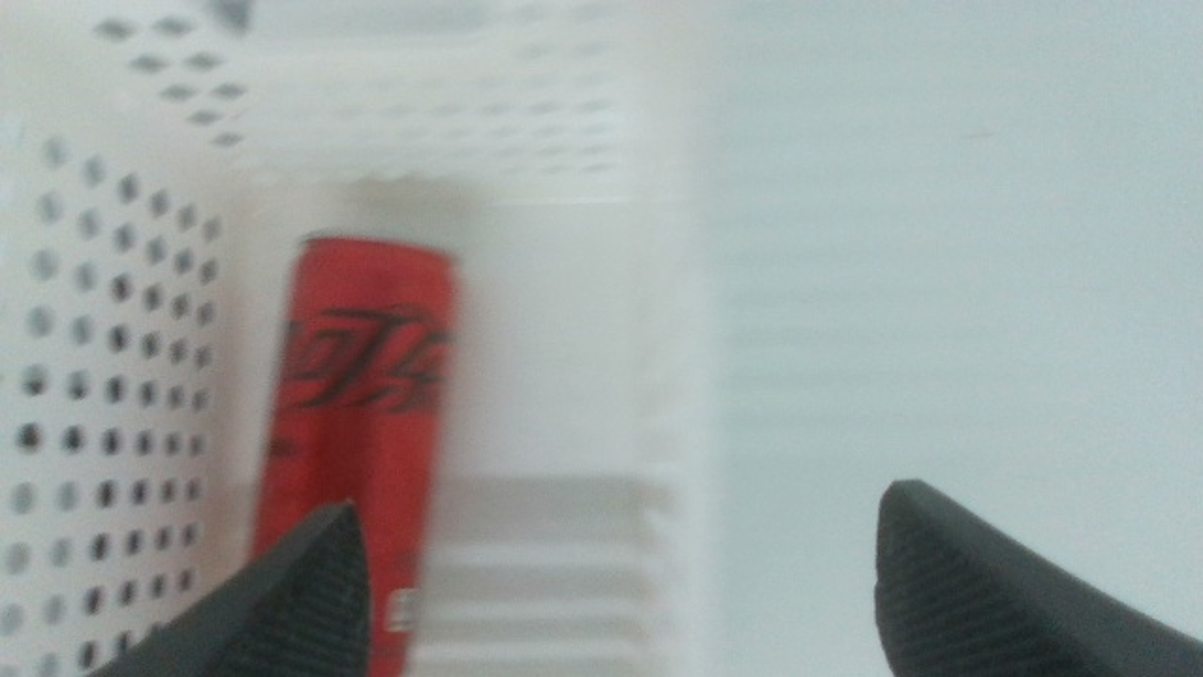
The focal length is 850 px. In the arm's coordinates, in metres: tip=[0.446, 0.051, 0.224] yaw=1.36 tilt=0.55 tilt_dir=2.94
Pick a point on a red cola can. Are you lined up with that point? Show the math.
Red cola can: at (373, 288)
Where the gripper would land: (623, 523)
Offset right in the image ≈ -0.073 m
Offset up in the image ≈ 0.072 m
Image right, in the arm's axes = (cos(yaw), sin(yaw)) = (cos(1.36), sin(1.36)) = (0.209, 0.978)
Image up, in the arm's axes = (-sin(yaw), cos(yaw)) = (-0.978, 0.209)
Move = offset right × image right + offset up × image up = -0.073 × (0.209, 0.978) + 0.072 × (-0.978, 0.209) = (-0.086, -0.056) m
Target = tip + move = (0.446, 0.051) + (-0.086, -0.056) = (0.360, -0.005) m
Length of the move = √((-0.086)² + (-0.056)²) = 0.103 m
Lined up (within 0.02 m)? 0.103 ≥ 0.02, so no
